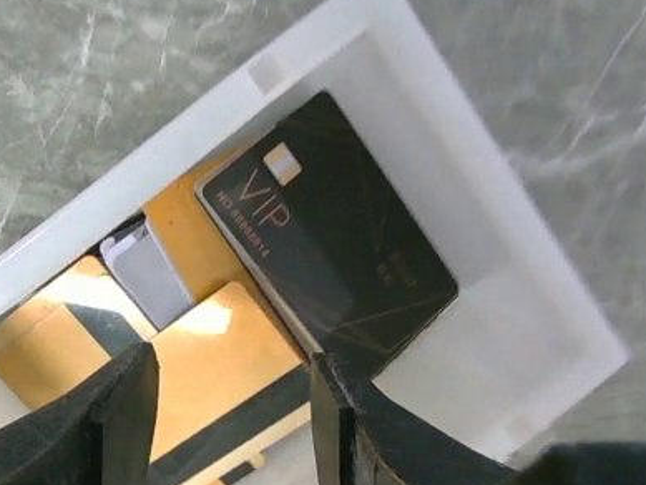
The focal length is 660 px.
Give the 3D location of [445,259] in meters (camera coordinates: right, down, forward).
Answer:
(0.040, 0.006, 0.222)

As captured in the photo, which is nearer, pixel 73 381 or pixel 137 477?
pixel 137 477

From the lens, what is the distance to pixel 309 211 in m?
0.211

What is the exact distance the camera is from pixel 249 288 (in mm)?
214

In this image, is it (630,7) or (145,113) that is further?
(630,7)

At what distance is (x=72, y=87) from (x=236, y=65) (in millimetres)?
55

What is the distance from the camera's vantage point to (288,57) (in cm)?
14.7

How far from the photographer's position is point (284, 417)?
219mm

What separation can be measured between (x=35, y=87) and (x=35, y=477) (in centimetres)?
16.8

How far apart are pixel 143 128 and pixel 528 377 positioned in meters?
0.142

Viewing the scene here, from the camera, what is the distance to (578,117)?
25.3 cm

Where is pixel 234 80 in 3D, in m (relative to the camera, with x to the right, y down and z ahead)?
(-0.020, -0.036, 0.145)

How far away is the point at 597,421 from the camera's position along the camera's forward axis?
0.275 meters

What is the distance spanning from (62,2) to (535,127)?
17.0cm

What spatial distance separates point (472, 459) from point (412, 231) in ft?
0.473

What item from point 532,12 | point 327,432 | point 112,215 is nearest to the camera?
point 327,432

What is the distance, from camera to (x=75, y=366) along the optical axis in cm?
20.9

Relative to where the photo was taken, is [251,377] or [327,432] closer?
[327,432]

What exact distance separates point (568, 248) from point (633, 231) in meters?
0.028

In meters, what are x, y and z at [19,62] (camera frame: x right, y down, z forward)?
(-0.098, -0.058, 0.204)

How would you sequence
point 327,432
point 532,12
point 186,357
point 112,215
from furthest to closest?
point 532,12 → point 186,357 → point 112,215 → point 327,432

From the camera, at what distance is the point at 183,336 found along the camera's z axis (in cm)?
20.9

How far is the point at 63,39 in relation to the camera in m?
0.206
